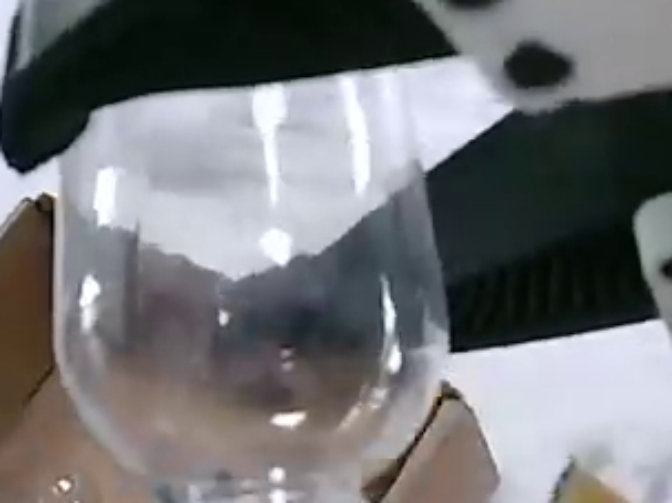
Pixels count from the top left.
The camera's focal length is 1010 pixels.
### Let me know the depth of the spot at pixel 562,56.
0.071 meters

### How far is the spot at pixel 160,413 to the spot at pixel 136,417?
0.003 meters

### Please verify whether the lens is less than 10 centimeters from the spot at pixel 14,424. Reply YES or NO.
NO

